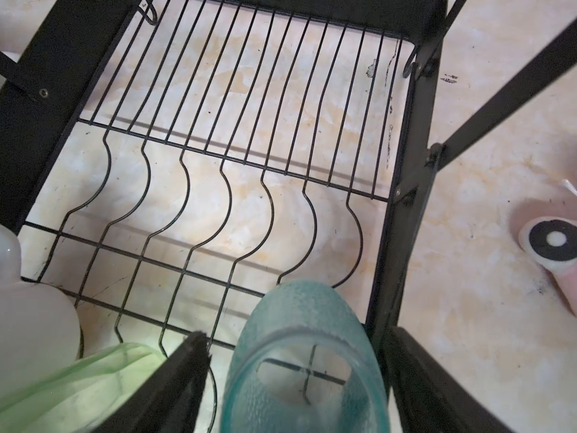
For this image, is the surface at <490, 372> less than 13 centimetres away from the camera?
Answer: No
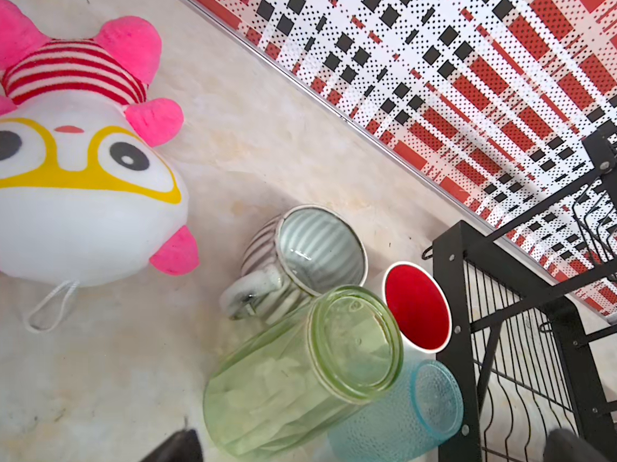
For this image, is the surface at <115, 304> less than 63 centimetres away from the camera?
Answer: Yes
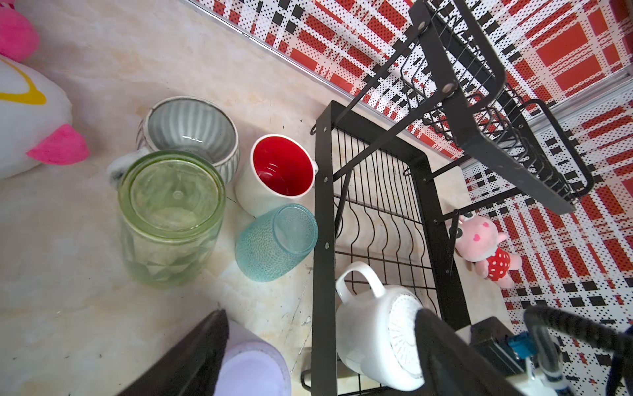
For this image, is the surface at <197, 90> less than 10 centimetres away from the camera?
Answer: No
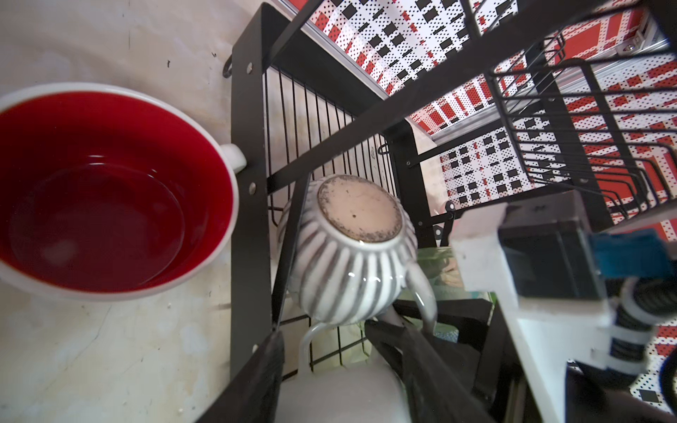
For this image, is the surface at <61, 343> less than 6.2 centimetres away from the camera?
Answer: No
